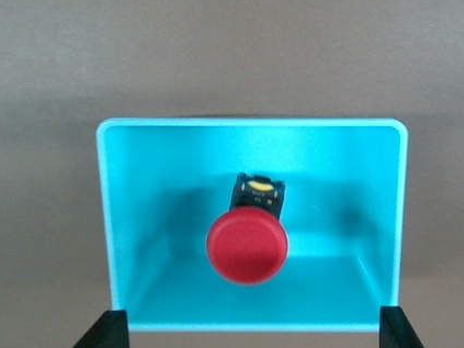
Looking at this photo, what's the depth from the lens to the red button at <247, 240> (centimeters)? I'd estimate 19.6 centimeters.
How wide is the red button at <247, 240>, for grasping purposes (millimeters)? Close to 37 millimeters.
